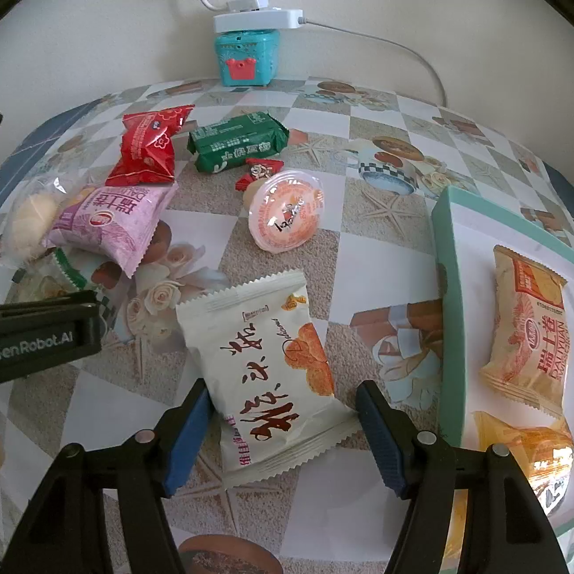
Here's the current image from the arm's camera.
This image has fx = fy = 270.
**Question:** Can I get the width of the white snack pouch in cm? Number only.
**Answer:** 5.1

**Question:** Not the pixel distance, the real one: how far is the teal tray at (448, 309) from the white snack pouch at (267, 375) in cm? Number only.
**Answer:** 10.3

